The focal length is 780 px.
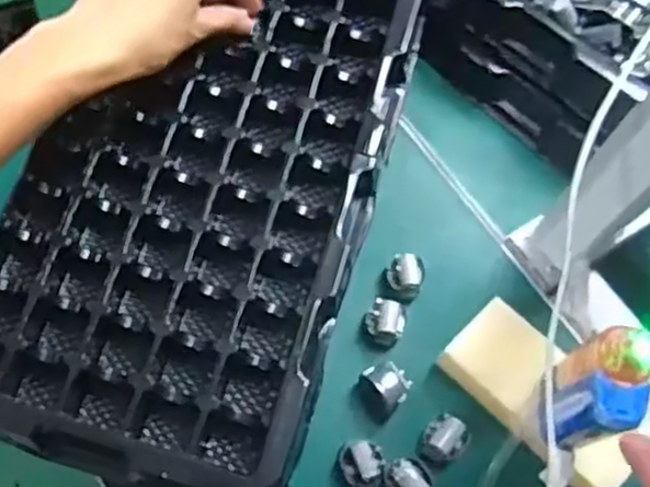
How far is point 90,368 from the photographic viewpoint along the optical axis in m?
0.414

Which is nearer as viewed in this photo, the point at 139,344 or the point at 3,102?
the point at 3,102

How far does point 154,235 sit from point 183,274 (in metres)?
0.030

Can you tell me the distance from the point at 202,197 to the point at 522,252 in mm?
214

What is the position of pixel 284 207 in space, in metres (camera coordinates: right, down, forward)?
(-0.024, -0.021, 0.464)

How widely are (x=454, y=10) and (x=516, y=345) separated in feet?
0.792

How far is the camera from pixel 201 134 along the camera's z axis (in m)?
0.481

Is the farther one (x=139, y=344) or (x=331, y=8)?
(x=331, y=8)

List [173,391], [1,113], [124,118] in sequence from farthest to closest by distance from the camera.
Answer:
[124,118], [173,391], [1,113]

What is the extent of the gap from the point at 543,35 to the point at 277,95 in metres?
0.176

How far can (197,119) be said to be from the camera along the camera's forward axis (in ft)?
1.587

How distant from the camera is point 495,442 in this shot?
1.524ft

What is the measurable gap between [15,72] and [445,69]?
30.5 centimetres

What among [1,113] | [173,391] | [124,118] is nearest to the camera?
[1,113]

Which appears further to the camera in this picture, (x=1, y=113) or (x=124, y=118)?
(x=124, y=118)

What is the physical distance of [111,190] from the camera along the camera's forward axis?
45.9cm

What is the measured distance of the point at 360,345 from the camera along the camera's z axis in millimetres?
494

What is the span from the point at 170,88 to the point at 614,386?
307 mm

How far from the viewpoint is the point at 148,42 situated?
422 mm

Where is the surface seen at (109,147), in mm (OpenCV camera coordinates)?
(-132, -59, 473)

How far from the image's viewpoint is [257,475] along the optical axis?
0.392 meters

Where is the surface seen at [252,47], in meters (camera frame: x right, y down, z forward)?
(-0.047, -0.125, 0.509)

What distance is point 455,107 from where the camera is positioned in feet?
1.853
